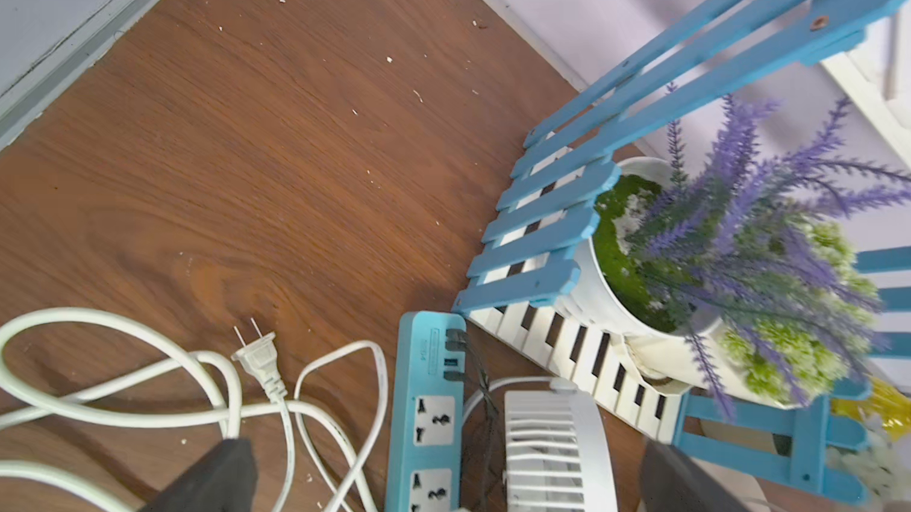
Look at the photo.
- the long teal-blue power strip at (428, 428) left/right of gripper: left
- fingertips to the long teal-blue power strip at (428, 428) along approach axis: 5.6 inches
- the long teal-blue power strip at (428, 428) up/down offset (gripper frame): 7.8 inches down
